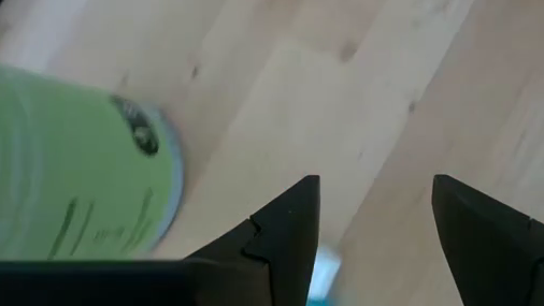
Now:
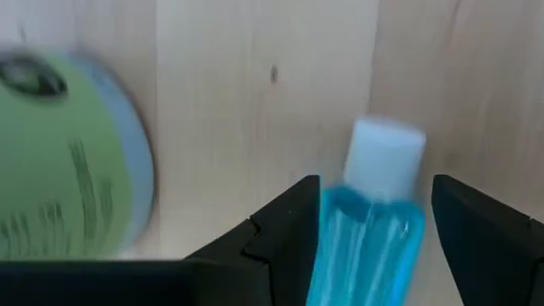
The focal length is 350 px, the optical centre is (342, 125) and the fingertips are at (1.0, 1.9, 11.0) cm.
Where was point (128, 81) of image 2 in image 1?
[190, 149]
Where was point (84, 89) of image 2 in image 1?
[164, 152]
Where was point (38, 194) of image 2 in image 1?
[119, 219]
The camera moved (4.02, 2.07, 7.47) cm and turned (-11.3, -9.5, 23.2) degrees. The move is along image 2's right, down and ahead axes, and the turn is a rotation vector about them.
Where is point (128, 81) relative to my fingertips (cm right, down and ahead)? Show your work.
In image 1: (190, 149)
Lens distortion: small
Without the rotation = (190, 149) rotated by (11.3, 9.5, -23.2) degrees = (261, 125)
Disparity in x = 261 − 128 = 133 px
Pixels from centre = 261 − 342 = -81 px
Depth = (focal length × move right − pixels from centre × move ahead) ÷ disparity = (350 × 4.02 − (-81) × 7.47) ÷ 133 = (1407 − (-605.07)) ÷ 133 = 2012.07 ÷ 133 = 15.1 cm
Right of the camera = (x − centre x) × depth ÷ focal length = (128 − 342) × 15.1 ÷ 350 = -9.2 cm
Down from the camera = (y − centre y) × depth ÷ focal length = (81 − 125) × 15.1 ÷ 350 = -1.9 cm
From the fingertips = (right, down, depth) − fingertips = (-9.2, -1.9, 15.1) − (1.0, 1.9, 11.0) = (-10.2, -3.8, 4.1) cm
Between the fingers? no
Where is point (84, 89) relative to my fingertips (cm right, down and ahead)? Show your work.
In image 1: (164, 152)
Lens distortion: small
Without the rotation = (164, 152) rotated by (11.3, 9.5, -23.2) degrees = (242, 137)
Disparity in x = 242 − 84 = 158 px
Pixels from centre = 242 − 342 = -100 px
Depth = (focal length × move right − pixels from centre × move ahead) ÷ disparity = (350 × 4.02 − (-100) × 7.47) ÷ 158 = (1407 − (-747)) ÷ 158 = 2154 ÷ 158 = 13.6 cm
Right of the camera ≈ -10.2 cm
Down from the camera ≈ -1.4 cm
From the fingertips = (right, down, depth) − fingertips = (-10.2, -1.4, 13.6) − (1.0, 1.9, 11.0) = (-11.2, -3.3, 2.6) cm
Between the fingers? no
